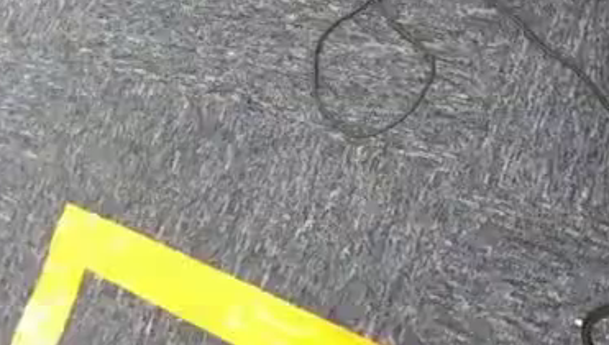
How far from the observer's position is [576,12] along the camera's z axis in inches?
23.28

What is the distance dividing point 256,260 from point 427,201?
163mm

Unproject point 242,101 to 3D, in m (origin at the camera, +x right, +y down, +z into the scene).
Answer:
(-0.062, -0.070, 0.683)

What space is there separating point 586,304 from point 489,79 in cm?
19.6

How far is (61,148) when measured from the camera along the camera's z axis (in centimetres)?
75.3

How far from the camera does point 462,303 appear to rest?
0.58 meters

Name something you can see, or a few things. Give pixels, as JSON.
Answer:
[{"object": "black cable", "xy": [552, 53]}]

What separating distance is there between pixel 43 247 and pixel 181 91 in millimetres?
226

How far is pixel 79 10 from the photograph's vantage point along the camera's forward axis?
780 mm

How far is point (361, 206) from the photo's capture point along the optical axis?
621 mm

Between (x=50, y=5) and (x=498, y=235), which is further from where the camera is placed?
(x=50, y=5)

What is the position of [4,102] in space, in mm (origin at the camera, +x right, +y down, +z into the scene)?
(-352, -82, 798)

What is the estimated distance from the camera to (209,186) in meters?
0.68

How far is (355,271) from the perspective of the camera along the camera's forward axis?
0.61m

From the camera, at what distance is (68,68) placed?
0.77 metres

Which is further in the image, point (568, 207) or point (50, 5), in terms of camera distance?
point (50, 5)

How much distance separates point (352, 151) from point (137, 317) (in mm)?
265
